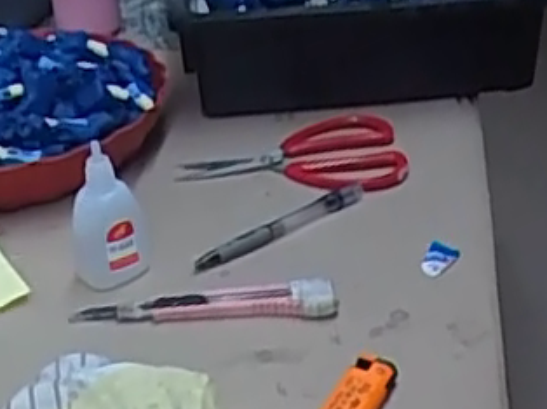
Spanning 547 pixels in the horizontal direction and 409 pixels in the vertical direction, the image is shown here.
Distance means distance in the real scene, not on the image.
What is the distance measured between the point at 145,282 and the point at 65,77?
0.194 metres

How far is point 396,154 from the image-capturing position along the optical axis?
0.703m

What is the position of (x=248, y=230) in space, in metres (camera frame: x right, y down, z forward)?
(-0.016, 0.016, 0.625)

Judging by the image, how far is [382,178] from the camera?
68.3 centimetres

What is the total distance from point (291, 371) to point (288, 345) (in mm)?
20

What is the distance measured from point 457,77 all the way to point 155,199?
0.863ft

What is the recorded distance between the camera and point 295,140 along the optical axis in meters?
0.734

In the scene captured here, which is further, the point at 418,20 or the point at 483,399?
the point at 418,20

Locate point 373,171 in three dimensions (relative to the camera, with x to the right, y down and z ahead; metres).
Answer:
(0.071, -0.023, 0.692)

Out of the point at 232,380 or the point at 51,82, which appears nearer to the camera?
the point at 232,380

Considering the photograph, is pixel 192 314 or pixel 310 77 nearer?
pixel 192 314

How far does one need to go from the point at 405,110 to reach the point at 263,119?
0.368 feet

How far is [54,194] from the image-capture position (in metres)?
0.666

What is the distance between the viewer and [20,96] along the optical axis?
690mm

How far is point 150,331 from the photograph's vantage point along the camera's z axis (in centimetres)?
56.4

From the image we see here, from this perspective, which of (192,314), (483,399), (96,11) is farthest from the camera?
(96,11)

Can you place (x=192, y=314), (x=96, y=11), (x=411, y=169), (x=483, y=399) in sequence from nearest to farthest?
1. (x=483, y=399)
2. (x=192, y=314)
3. (x=411, y=169)
4. (x=96, y=11)

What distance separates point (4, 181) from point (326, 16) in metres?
0.259

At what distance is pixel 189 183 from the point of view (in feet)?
2.294

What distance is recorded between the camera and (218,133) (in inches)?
29.59

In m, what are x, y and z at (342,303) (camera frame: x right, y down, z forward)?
(0.040, 0.057, 0.570)

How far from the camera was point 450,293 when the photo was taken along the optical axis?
58.1 cm

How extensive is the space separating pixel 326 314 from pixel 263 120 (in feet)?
0.808
